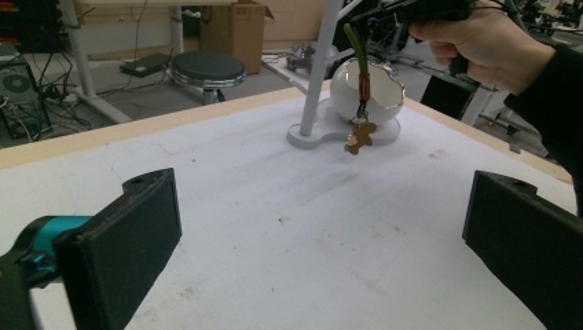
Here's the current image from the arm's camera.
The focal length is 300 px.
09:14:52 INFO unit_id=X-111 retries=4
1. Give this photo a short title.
Charm Dangling Above a Table
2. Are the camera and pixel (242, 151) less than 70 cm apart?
yes
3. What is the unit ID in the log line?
X-111
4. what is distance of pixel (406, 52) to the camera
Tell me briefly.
Depth: 369.4 cm.
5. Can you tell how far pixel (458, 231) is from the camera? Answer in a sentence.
Its depth is about 38.4 cm.
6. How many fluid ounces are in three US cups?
24 fluid ounces
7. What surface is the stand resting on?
A white tabletop
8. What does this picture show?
A hand at the upper right is by a black device, near a small brown charm on a strap that hangs by a white stand and a round whitish bowl-like object on a table, with black gripper jaws at the sides.
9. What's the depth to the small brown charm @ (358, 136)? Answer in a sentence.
The small brown charm @ (358, 136) sits about 39.8 cm away.
